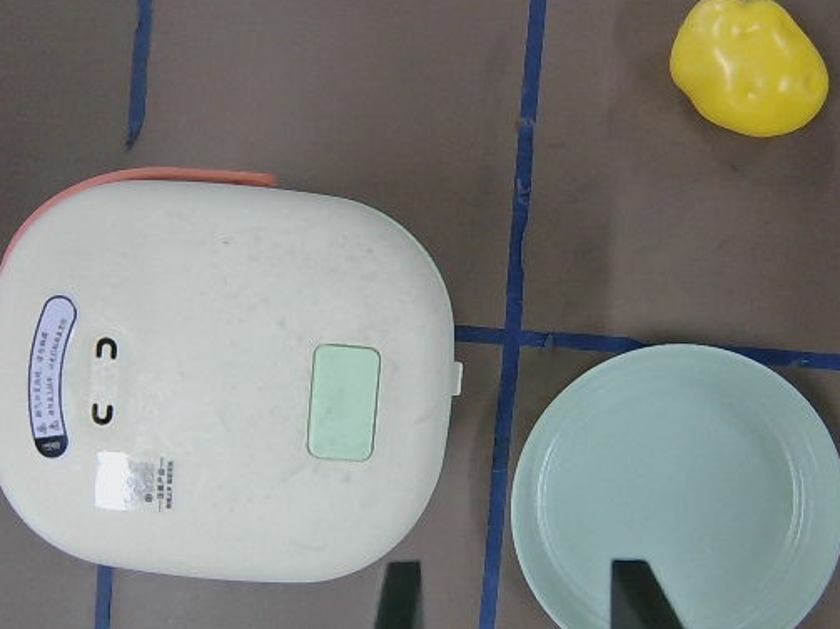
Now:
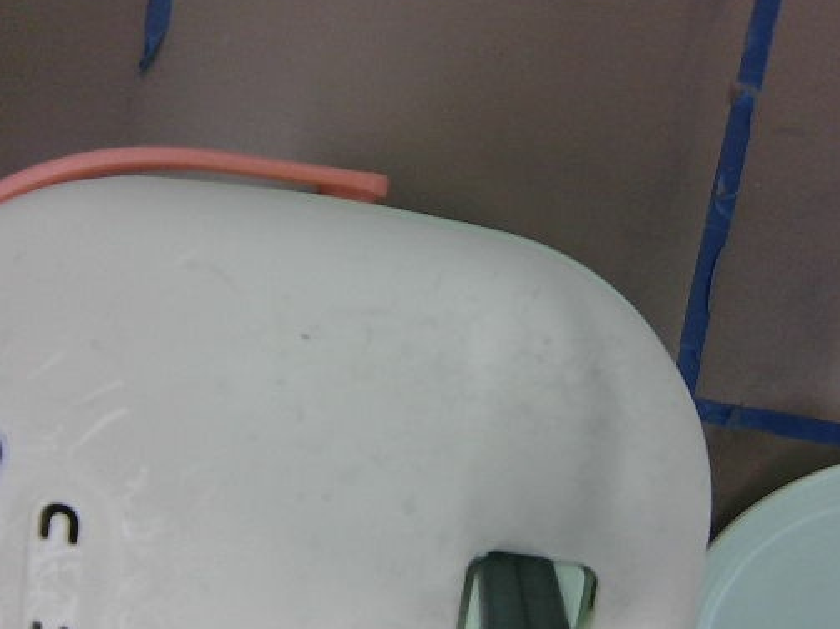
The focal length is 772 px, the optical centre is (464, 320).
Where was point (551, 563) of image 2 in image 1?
[355, 347]
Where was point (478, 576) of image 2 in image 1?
[318, 354]
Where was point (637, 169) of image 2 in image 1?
[462, 179]
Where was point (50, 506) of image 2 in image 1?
[101, 339]
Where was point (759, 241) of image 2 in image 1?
[548, 219]
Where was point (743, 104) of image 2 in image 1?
[526, 131]
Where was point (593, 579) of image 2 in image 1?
[379, 356]
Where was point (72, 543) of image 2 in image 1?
[113, 358]
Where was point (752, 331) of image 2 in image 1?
[552, 280]
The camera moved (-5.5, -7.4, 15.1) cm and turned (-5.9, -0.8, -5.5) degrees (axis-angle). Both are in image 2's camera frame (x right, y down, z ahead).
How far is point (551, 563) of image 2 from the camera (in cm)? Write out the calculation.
Same point in image 1: (355, 347)
Lens distortion: small
With the camera's turn undone = (355, 347) rotated by (5.9, 0.8, 5.5) degrees = (367, 257)
Parallax in y = 257 - 563 = -306 px
Pixels from centre = 257 - 320 = -63 px
Depth = (focal length * move down - pixels from centre * move ahead) / parallax = (772 * (-7.4) - (-63) * 15.1) / (-306) = (-5712.8 - (-951.3)) / (-306) = -4761.5 / (-306) = 15.6 cm
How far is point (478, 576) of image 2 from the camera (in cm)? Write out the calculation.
Same point in image 1: (318, 354)
Lens distortion: small
With the camera's turn undone = (318, 354) rotated by (5.9, 0.8, 5.5) degrees = (330, 261)
Parallax in y = 261 - 576 = -315 px
Pixels from centre = 261 - 320 = -59 px
Depth = (focal length * move down - pixels from centre * move ahead) / parallax = (772 * (-7.4) - (-59) * 15.1) / (-315) = (-5712.8 - (-890.9)) / (-315) = -4821.9 / (-315) = 15.3 cm
